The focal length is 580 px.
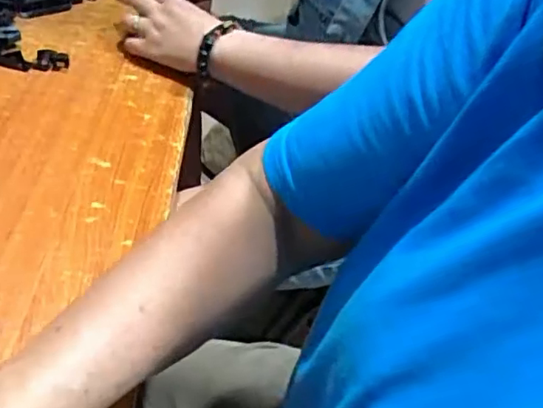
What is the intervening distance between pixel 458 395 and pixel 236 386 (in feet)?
1.091

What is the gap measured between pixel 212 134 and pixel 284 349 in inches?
36.05

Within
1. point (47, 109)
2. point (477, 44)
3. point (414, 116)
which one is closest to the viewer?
point (477, 44)

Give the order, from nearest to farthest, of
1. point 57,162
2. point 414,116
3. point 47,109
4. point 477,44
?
point 477,44 → point 414,116 → point 57,162 → point 47,109

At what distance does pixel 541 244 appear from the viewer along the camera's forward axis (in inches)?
8.99

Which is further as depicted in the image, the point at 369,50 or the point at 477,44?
the point at 369,50

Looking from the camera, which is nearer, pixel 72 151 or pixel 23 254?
pixel 23 254

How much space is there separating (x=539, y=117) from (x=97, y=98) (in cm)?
47.2

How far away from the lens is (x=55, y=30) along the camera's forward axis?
2.276 ft

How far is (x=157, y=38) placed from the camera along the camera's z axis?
2.114 feet

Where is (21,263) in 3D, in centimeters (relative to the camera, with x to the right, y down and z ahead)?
(-19.1, 4.6, 41.9)

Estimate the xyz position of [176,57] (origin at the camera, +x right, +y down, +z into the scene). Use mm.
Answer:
(-109, -167, 646)

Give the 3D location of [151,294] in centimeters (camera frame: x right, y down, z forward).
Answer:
(-6.8, 5.0, 32.2)

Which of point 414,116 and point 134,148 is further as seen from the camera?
point 134,148

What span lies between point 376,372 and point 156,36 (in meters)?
0.485

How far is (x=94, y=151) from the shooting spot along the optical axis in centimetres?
53.6

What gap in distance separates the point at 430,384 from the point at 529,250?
0.065 m

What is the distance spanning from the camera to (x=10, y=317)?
1.261ft

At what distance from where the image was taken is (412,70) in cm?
28.5

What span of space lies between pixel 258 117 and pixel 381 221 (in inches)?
25.10

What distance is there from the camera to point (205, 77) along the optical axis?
63.1 cm

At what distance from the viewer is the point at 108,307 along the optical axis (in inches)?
12.38

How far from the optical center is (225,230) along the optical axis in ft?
1.125
